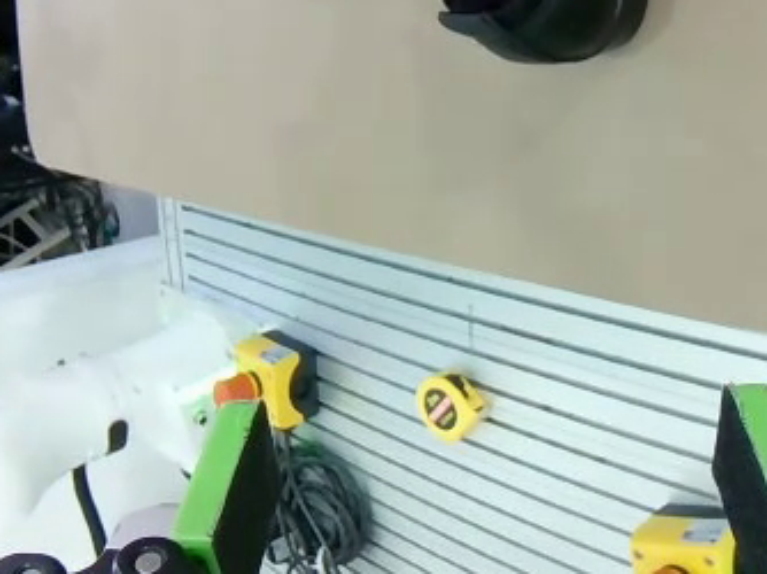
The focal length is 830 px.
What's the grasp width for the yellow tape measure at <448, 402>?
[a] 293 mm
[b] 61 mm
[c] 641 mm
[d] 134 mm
[b]
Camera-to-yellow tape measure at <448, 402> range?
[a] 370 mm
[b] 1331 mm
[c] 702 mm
[c]
